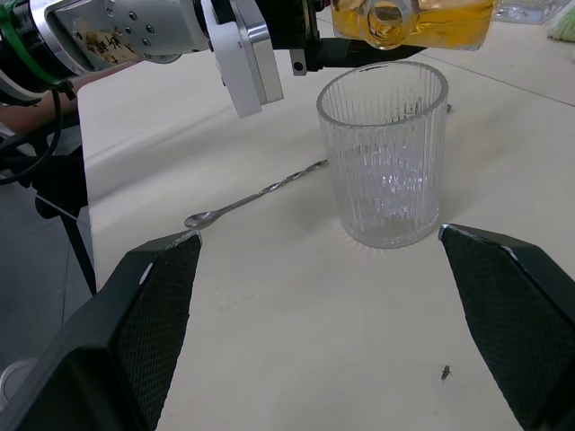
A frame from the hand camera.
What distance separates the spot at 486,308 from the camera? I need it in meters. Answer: 0.082
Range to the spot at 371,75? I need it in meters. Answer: 0.212
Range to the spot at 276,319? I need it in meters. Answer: 0.211
